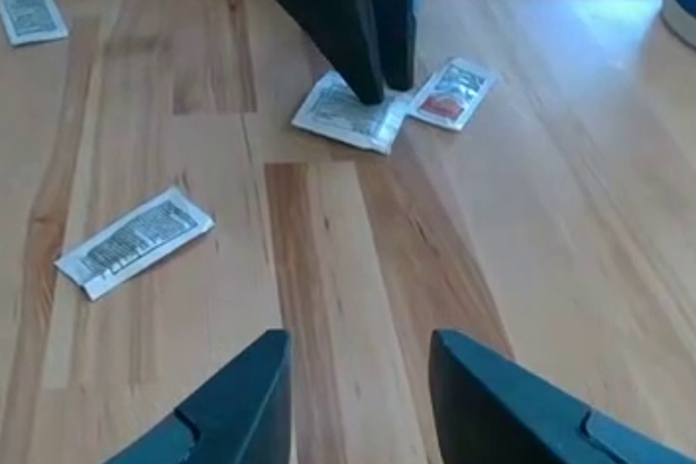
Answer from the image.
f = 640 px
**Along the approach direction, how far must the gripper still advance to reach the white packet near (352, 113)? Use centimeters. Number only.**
24.4

